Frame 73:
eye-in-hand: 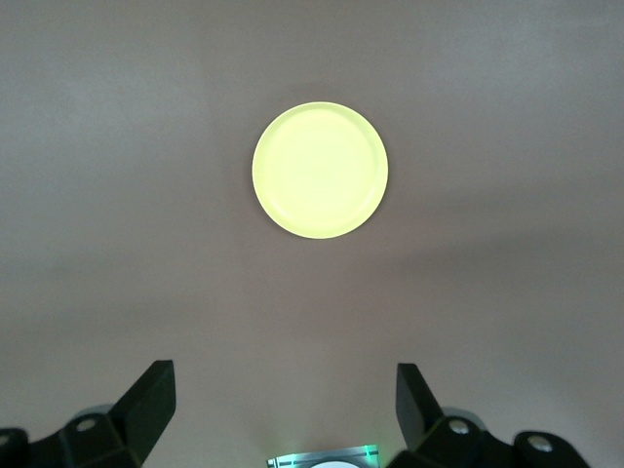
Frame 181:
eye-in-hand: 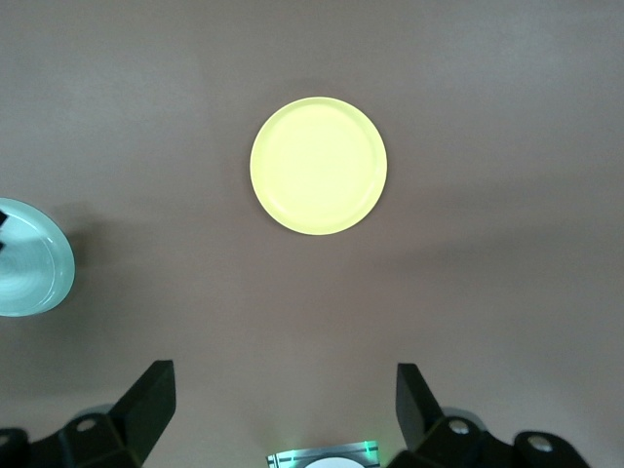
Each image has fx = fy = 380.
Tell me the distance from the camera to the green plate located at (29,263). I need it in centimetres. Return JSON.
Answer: {"estimate_cm": 49.7}
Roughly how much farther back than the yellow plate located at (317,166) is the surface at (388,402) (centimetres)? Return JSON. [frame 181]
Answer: {"estimate_cm": 10.7}
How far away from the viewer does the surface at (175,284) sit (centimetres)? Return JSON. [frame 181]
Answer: {"estimate_cm": 56.3}
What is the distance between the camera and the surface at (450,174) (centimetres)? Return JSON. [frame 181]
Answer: {"estimate_cm": 53.0}
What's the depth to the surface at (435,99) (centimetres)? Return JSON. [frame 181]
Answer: {"estimate_cm": 50.3}
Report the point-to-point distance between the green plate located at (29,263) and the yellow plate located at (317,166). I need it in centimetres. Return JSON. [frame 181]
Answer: {"estimate_cm": 40.6}
